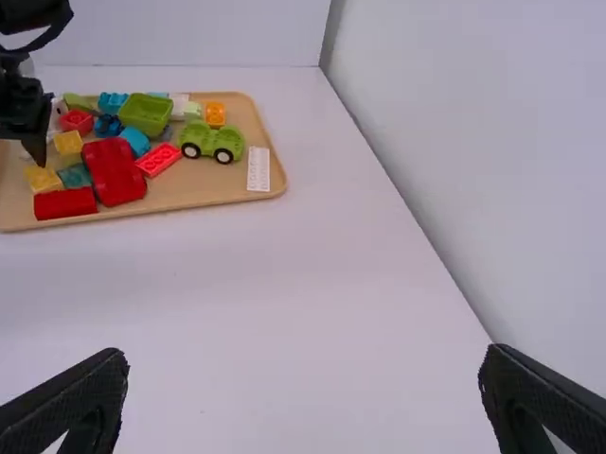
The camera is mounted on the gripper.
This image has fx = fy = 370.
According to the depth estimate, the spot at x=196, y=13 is 0.665 metres from the camera.
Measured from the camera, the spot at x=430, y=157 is 0.552 metres away.
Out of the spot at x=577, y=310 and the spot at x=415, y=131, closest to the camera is the spot at x=577, y=310.
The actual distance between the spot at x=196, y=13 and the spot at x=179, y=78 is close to 0.118 metres.
